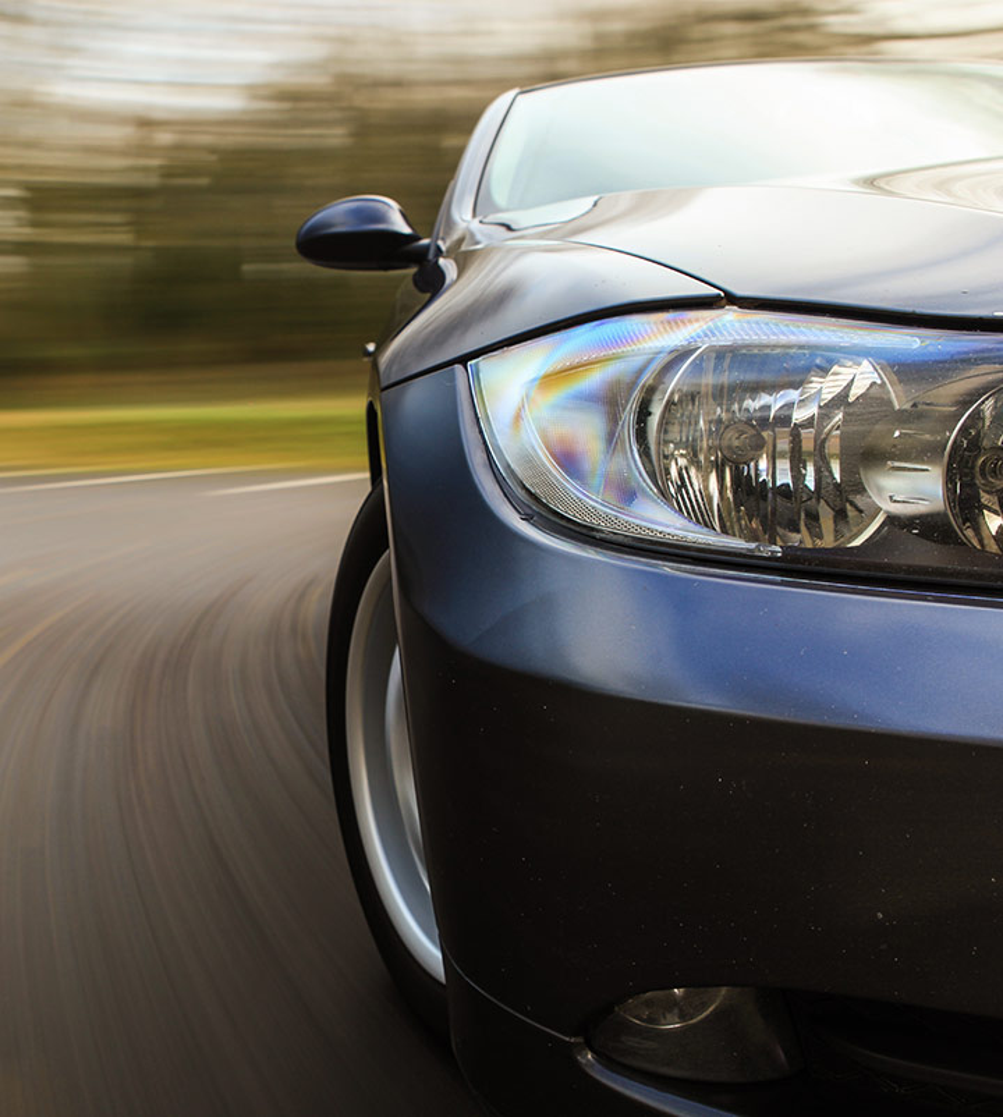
I'd like the real length of the tire, please.
Options: 0.40m | 0.16m | 0.64m | 0.25m
Answer: 0.64m
Quick one: depth of the tire?
Options: 0.71m | 4.63m | 2.48m | 1.33m
Answer: 2.48m
